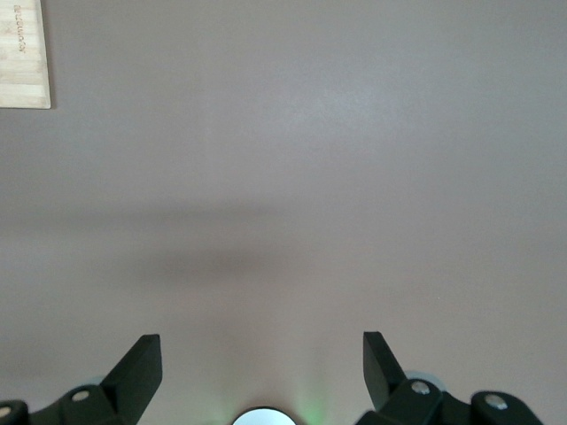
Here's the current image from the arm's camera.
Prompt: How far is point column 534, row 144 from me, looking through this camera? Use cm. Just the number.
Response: 59.1

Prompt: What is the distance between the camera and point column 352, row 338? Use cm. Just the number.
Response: 65.7

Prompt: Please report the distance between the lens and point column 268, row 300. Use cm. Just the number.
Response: 64.2

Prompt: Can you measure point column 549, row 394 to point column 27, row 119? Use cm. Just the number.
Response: 110.3

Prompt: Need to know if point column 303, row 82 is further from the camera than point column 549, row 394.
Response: no

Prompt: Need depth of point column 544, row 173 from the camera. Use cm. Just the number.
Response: 60.0

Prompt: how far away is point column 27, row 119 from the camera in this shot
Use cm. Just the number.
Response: 58.1

